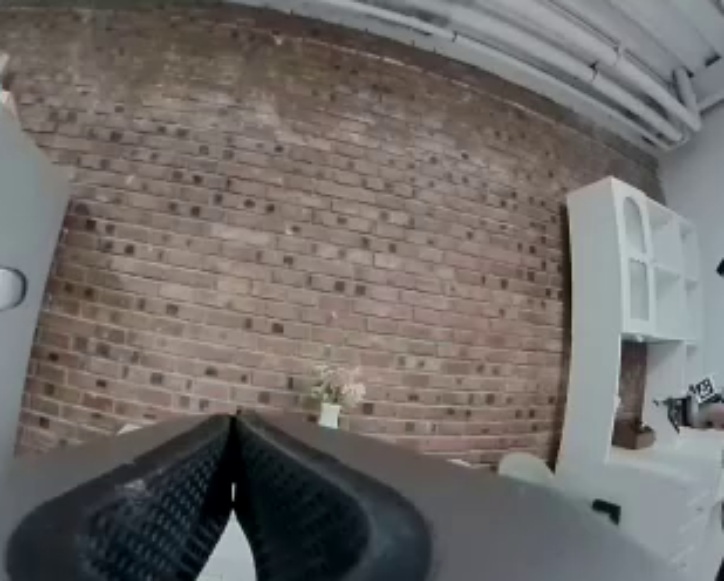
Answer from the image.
What is the depth value of the surface at (272, 50)?
(A) 1334 millimeters
(B) 2791 millimeters
=> (A)
Which is further into the scene, the surface at (537, 366) or the surface at (50, 249)?
(A) the surface at (537, 366)
(B) the surface at (50, 249)
=> (A)
Please tell me the depth of the surface at (333, 413) as seen from the camera.
(A) 642 millimeters
(B) 1117 millimeters
(C) 1944 millimeters
=> (B)
Work out how far the surface at (275, 357) is from the surface at (272, 50).
(A) 685 millimeters
(B) 1317 millimeters
=> (B)
What's the distance to the surface at (275, 357) from the camera position?
(A) 633 millimeters
(B) 1227 millimeters
(C) 4602 millimeters
(D) 2376 millimeters
=> (B)
